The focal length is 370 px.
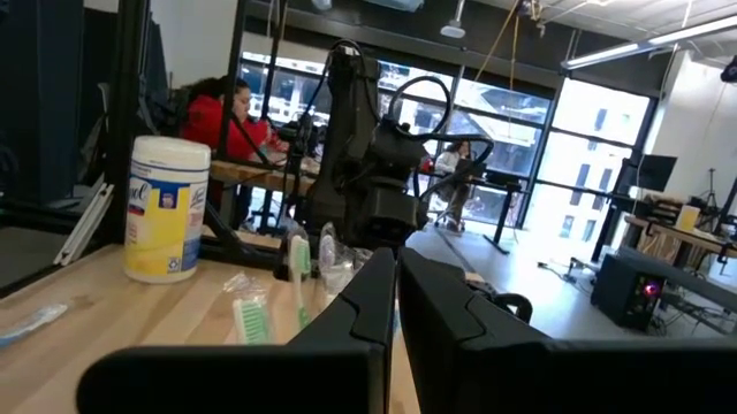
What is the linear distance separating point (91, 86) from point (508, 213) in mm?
4583

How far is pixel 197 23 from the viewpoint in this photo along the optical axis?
3.44 meters

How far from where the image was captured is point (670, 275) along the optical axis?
2744mm

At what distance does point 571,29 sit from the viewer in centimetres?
438.7

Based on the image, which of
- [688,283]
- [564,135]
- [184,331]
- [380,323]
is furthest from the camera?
[564,135]

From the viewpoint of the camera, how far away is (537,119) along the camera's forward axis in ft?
15.24

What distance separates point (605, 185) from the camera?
4765mm

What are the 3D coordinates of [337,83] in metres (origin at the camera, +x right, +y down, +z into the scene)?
(-0.047, -0.198, 0.622)

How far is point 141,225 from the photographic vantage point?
1.751 feet

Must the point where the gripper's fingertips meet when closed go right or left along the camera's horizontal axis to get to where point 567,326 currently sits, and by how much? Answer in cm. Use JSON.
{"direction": "right", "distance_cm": 139.8}

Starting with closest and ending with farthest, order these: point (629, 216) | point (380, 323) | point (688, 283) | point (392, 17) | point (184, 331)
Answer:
point (380, 323), point (184, 331), point (688, 283), point (629, 216), point (392, 17)

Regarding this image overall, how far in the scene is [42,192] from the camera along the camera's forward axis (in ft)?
8.76

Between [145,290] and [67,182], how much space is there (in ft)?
10.12

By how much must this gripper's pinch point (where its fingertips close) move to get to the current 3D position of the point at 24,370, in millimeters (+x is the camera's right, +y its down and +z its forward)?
(-337, 143, 247)

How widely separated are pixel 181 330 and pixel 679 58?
5.78m

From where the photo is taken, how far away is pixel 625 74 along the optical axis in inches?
176.43

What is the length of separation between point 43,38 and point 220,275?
118.56 inches

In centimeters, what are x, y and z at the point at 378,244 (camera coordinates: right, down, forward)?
(1.2, 4.2, 38.2)

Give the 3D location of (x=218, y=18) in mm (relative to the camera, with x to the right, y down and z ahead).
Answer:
(-1365, -1694, 3427)

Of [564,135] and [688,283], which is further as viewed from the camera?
[564,135]

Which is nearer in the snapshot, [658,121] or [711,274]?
[711,274]

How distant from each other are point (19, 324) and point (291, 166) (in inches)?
52.12

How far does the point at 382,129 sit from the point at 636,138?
5.46 m

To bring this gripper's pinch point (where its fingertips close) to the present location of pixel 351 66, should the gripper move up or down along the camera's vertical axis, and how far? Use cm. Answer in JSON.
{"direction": "up", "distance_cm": 23.2}

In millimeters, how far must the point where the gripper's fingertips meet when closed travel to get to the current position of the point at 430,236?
4003

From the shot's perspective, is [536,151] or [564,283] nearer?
[564,283]

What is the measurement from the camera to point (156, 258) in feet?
1.79
